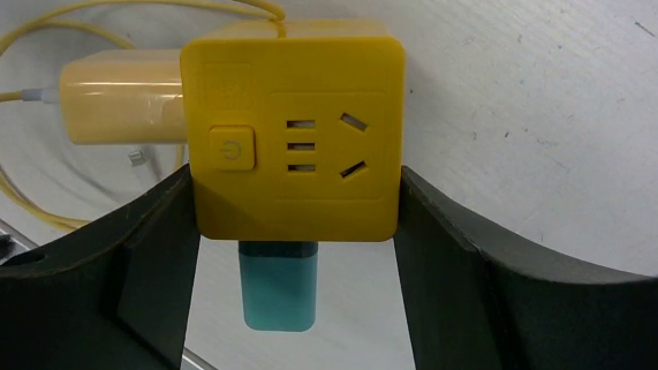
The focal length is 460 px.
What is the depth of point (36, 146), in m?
0.25
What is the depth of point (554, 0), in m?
0.18
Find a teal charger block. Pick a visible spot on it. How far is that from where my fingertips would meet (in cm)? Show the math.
Where the fingertips would meet: at (297, 176), depth ≈ 14.9 cm
Teal charger block: at (278, 270), depth ≈ 14.7 cm
Forward = object depth - fingertip depth = 14.7 - 14.9 = -0.2 cm
Right of the fingertips ≈ -0.6 cm
Down from the fingertips ≈ 3.1 cm
Straight-line distance = √(forward² + right² + down²) = √((-0.2)² + (-0.6)² + 3.1²) = 3.2 cm
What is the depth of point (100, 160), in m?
0.24
